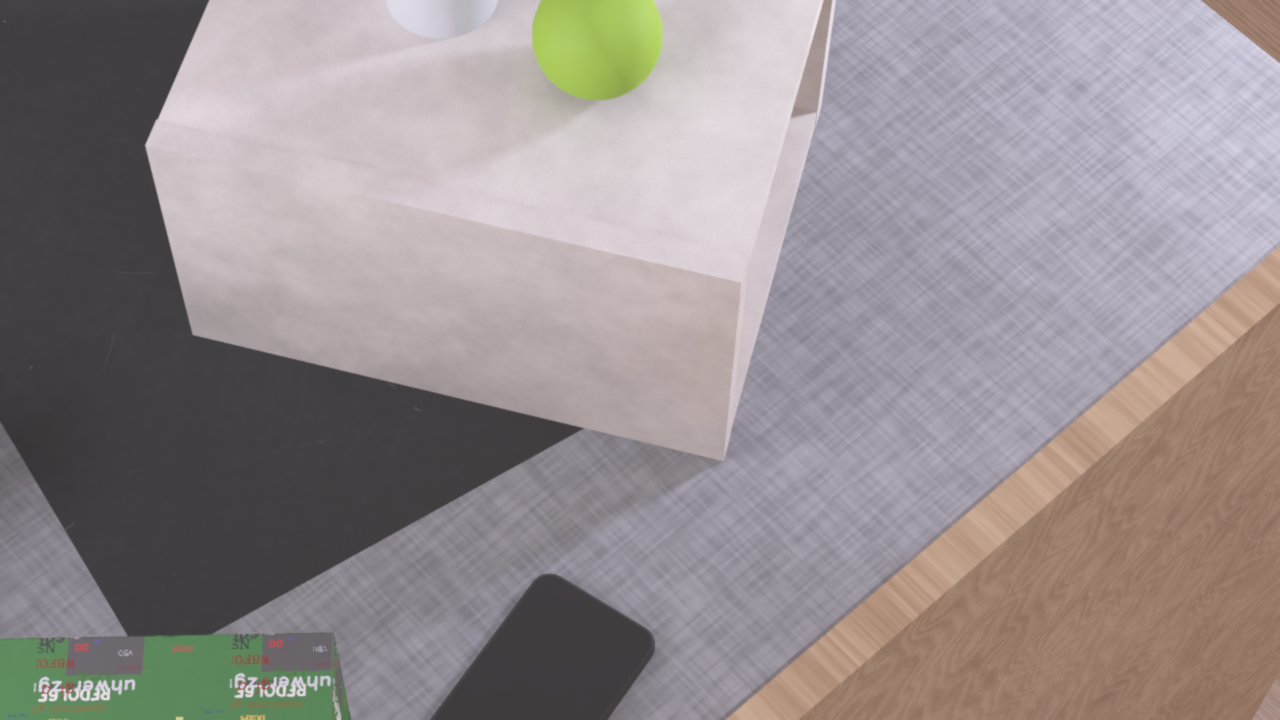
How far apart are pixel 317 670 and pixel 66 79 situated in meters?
0.606

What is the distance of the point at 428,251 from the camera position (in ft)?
4.434

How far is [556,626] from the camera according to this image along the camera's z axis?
140.2 cm

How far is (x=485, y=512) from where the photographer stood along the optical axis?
1445 mm

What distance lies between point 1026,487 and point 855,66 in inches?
20.55

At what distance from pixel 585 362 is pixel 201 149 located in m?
0.234

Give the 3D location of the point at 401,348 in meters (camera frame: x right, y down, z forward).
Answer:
(-0.132, -0.006, 1.448)

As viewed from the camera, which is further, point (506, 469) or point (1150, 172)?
point (1150, 172)

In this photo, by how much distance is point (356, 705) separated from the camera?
54.57 inches

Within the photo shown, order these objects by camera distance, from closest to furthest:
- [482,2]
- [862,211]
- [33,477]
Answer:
[482,2], [33,477], [862,211]

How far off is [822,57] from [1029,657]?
38.5cm

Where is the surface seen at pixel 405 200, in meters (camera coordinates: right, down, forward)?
(-0.118, -0.080, 1.320)

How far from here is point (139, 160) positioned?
1557 mm

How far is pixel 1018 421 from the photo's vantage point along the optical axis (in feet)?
4.856

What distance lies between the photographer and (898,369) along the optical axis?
1.496m

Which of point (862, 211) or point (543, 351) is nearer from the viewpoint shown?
point (543, 351)

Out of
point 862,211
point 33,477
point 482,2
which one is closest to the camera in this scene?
point 482,2

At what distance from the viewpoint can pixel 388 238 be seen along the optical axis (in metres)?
1.351

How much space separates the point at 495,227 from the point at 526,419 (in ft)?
0.617

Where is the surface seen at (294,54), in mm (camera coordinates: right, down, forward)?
(-180, -159, 1365)

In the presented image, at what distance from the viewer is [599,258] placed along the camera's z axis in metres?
1.315

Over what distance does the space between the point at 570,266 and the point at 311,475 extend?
0.223 meters

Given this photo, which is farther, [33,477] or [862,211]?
[862,211]
